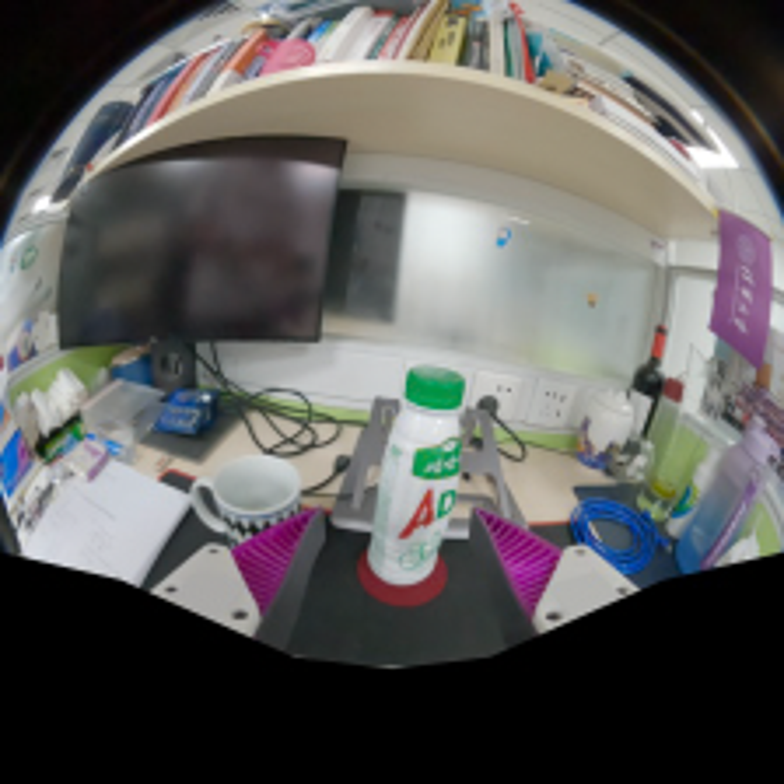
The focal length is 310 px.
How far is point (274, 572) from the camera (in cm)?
8.5
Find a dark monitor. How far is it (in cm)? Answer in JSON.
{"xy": [225, 239], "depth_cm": 35.5}
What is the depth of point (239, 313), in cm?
40.4
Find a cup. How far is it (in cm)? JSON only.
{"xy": [250, 495], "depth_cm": 25.6}
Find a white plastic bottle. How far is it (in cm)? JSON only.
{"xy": [421, 470], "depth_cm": 17.5}
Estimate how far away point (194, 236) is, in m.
0.338
